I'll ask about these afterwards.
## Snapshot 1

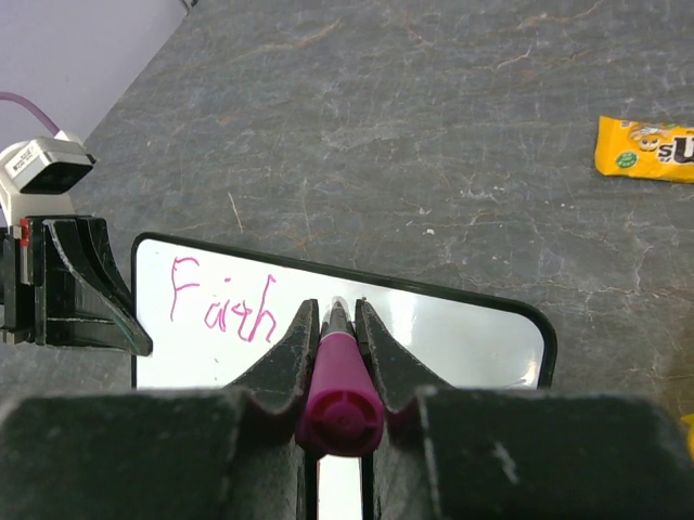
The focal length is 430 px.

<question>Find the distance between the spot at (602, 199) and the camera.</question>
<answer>around 14.3 in</answer>
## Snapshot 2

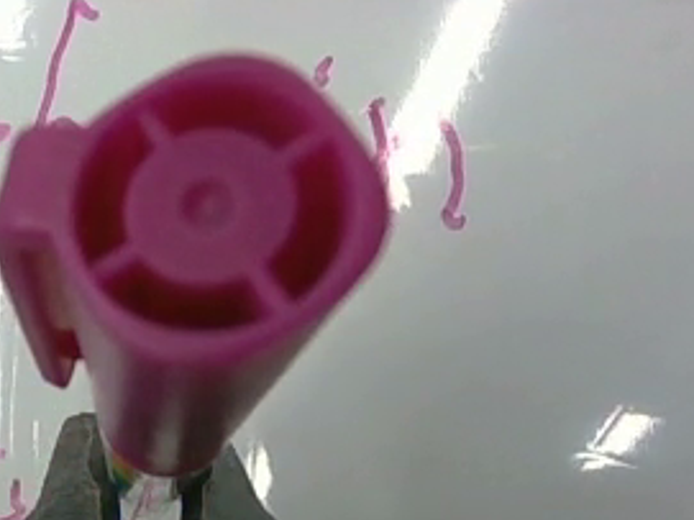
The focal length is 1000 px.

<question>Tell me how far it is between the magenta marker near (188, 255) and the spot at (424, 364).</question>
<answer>around 5.5 in</answer>
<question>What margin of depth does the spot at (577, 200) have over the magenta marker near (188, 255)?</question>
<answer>around 5.2 in</answer>
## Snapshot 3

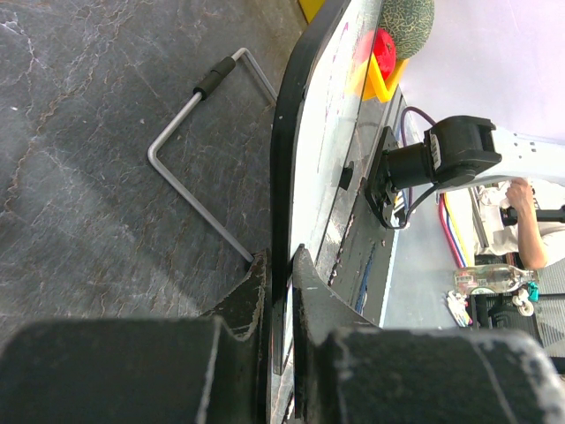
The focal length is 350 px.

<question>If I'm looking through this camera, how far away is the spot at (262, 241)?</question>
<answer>around 10.7 in</answer>
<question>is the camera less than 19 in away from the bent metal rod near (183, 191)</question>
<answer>yes</answer>
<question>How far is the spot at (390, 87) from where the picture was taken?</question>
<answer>around 17.8 in</answer>
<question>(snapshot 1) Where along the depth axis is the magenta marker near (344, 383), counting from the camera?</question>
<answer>around 3.0 in</answer>
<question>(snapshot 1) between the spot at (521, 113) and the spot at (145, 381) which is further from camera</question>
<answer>the spot at (521, 113)</answer>
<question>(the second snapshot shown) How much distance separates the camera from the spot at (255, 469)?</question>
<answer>around 7.6 in</answer>
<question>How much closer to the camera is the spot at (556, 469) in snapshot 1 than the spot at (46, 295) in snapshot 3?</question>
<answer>4.5 in</answer>
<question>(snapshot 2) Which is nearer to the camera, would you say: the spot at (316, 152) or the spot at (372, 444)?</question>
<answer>the spot at (316, 152)</answer>
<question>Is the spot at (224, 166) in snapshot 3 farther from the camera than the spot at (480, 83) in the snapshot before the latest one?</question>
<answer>yes</answer>
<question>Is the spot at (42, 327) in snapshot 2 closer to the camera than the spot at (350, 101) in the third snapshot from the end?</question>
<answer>yes</answer>
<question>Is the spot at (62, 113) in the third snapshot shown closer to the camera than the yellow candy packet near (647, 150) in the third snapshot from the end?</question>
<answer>yes</answer>
